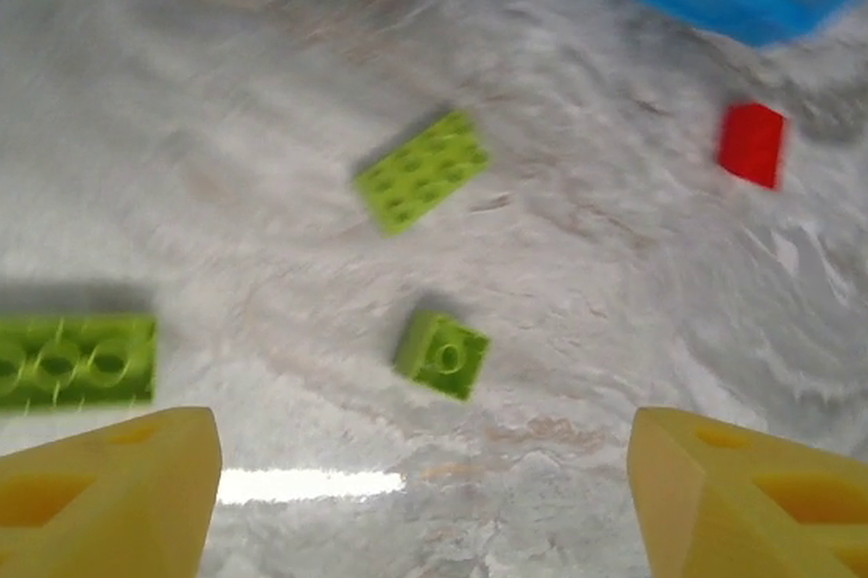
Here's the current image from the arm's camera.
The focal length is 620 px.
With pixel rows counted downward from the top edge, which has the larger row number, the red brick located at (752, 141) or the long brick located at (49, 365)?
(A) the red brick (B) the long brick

(B)

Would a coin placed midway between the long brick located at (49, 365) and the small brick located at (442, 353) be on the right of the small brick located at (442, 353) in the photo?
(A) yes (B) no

(B)

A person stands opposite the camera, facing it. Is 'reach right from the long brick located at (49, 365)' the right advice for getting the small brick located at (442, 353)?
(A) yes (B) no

(B)

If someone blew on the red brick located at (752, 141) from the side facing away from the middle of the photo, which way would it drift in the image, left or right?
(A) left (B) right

(A)

